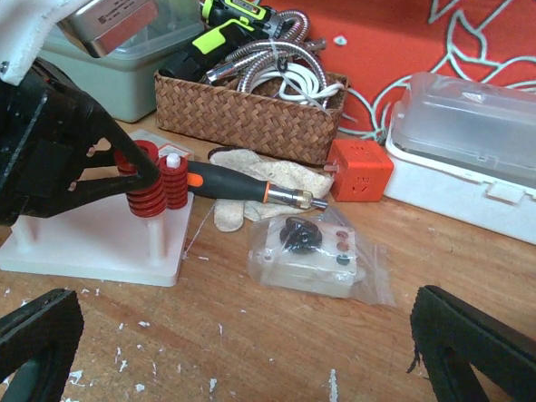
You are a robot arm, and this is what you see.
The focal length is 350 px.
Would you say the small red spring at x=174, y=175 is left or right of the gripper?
left
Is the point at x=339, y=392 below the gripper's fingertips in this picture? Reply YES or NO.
YES
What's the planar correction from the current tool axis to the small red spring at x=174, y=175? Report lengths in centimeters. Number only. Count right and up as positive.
-7.3, -7.8
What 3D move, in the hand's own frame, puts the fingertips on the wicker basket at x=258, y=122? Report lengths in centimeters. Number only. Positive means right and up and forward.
+1.3, -6.8, +38.5
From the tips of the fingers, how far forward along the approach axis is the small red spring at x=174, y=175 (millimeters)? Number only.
242
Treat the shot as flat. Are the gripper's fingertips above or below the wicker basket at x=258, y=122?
below
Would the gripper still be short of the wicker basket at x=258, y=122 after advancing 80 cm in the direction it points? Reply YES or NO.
NO
